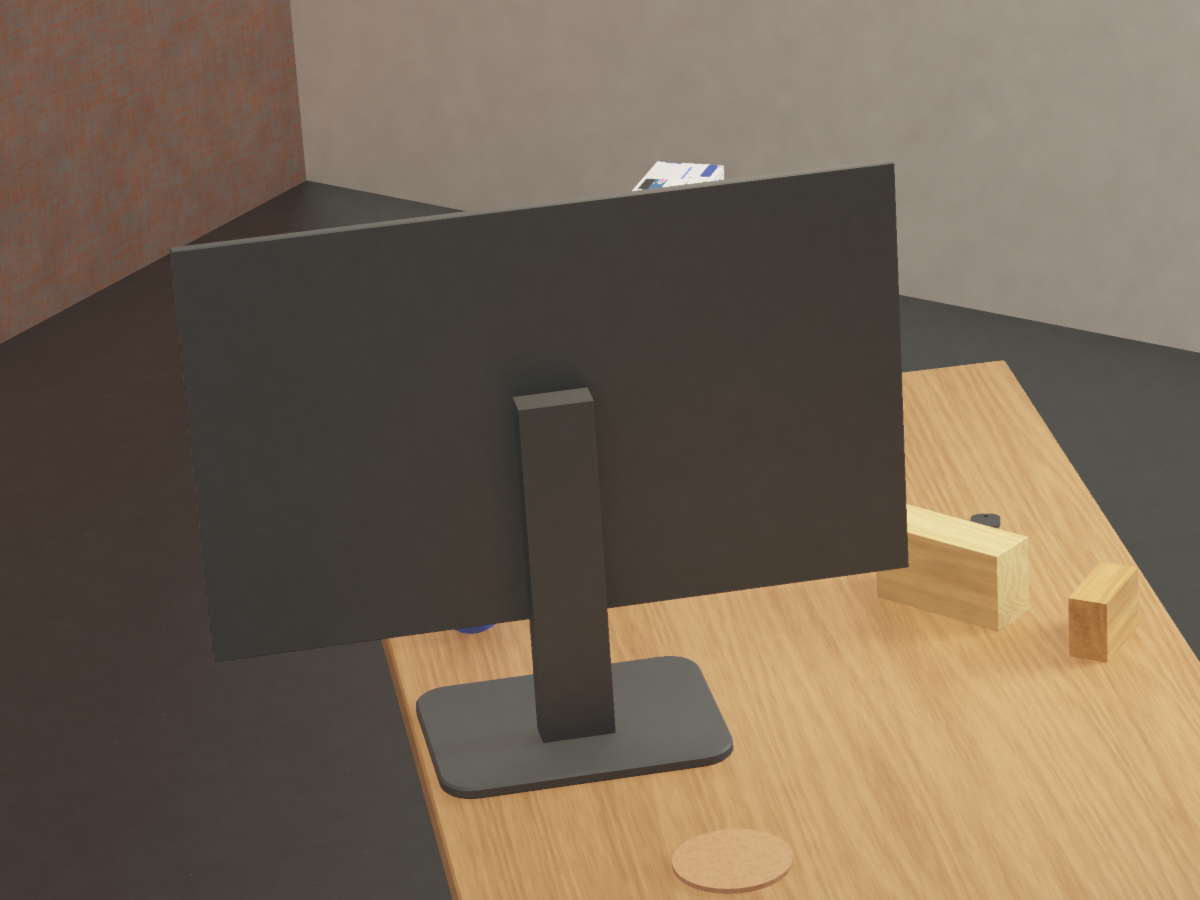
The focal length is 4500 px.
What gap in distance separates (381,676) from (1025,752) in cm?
222.1

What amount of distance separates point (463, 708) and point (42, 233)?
3.238 meters

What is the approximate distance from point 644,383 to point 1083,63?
2.964 m

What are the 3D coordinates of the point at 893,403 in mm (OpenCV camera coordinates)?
(216, -34, 3310)

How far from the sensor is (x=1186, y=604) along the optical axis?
549.1 centimetres

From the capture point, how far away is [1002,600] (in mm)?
3476

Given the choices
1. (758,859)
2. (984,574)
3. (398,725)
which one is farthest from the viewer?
(398,725)

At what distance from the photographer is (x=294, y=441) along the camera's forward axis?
323.5 centimetres

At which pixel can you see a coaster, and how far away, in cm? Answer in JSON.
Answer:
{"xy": [732, 861], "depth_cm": 317.2}

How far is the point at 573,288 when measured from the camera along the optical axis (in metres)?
3.227

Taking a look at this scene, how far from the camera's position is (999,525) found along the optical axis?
143.82 inches

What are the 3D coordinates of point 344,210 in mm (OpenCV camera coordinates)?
(-391, -367, 6891)

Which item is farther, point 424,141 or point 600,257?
point 424,141

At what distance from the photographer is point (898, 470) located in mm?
3333

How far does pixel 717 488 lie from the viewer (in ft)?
10.865

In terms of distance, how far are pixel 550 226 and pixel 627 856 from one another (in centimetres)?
45.1

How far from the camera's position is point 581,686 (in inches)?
130.93

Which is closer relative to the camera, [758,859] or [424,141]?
[758,859]
